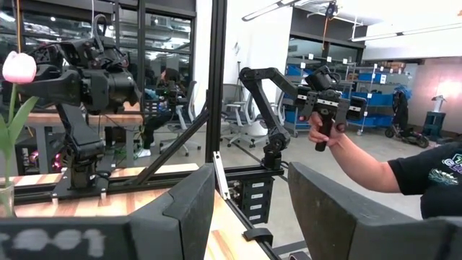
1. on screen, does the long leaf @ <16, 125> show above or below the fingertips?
above
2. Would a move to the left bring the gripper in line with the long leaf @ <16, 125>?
yep
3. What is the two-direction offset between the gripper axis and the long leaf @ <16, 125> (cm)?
left: 33.8 cm, then down: 5.5 cm
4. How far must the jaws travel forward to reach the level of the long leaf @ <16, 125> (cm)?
~23.5 cm
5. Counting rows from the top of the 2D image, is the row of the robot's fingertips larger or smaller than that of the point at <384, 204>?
smaller
